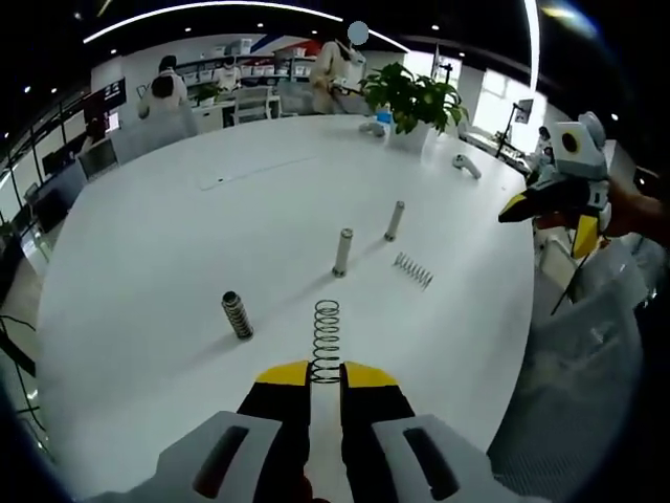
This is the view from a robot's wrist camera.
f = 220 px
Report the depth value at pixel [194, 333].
~7.0 in
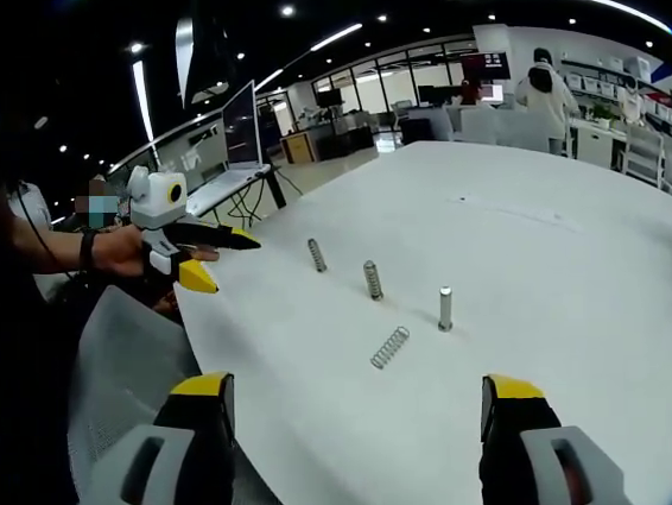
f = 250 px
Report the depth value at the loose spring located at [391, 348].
~10.2 in
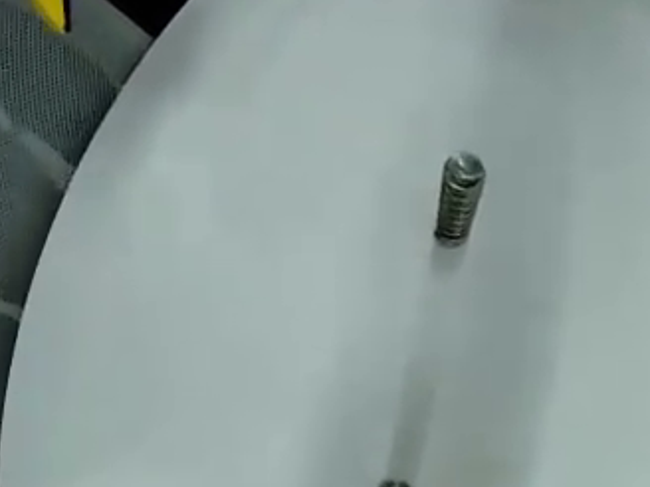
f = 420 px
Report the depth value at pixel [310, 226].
~8.1 in
